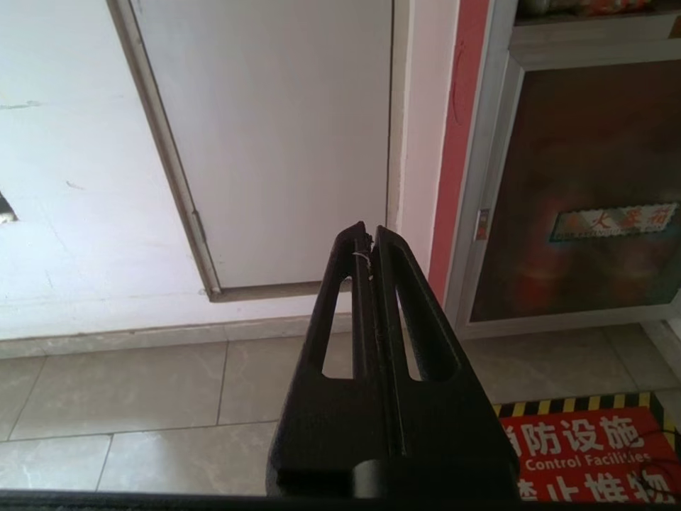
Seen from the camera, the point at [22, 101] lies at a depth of 95.4 centimetres.
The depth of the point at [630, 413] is 127.1 centimetres.
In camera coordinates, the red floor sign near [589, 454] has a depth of 120.1 centimetres.
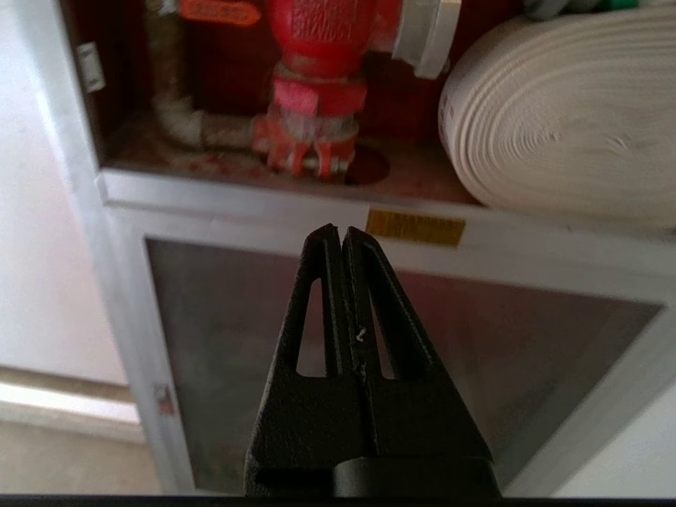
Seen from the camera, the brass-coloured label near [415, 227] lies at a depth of 44.7 centimetres.
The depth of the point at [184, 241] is 48.1 centimetres.
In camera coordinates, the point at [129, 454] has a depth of 116.0 centimetres.
